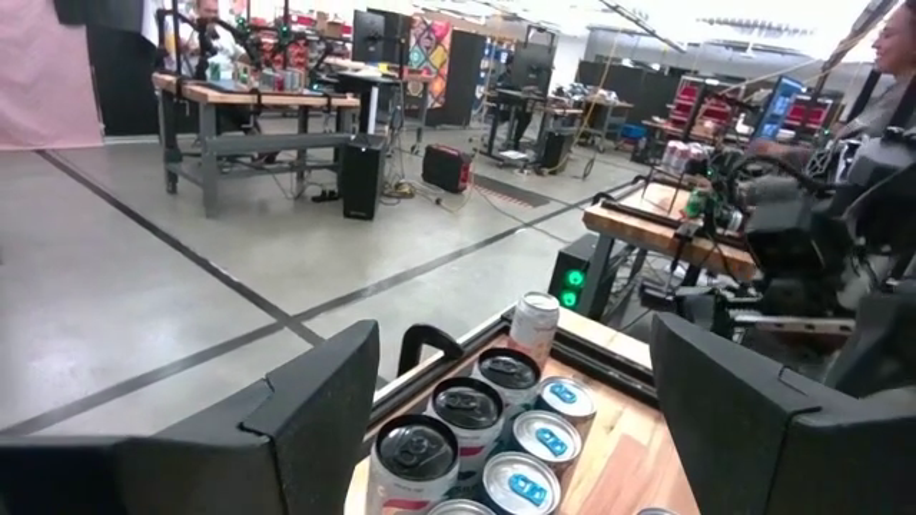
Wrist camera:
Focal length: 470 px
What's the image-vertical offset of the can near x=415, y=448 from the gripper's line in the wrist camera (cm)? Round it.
16 centimeters down
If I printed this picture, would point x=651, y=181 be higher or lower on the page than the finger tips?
higher
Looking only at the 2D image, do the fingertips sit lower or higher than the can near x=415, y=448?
higher
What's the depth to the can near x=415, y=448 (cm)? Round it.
about 30 centimeters
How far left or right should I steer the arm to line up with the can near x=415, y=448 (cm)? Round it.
4 centimeters left
